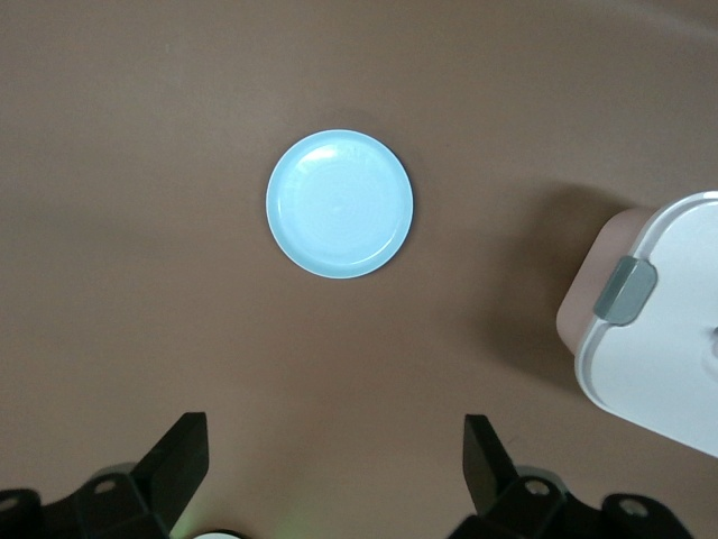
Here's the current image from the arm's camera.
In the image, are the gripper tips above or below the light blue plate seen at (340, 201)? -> Below
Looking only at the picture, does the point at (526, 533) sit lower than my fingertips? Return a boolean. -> True
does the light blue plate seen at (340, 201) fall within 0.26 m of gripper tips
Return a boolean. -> False
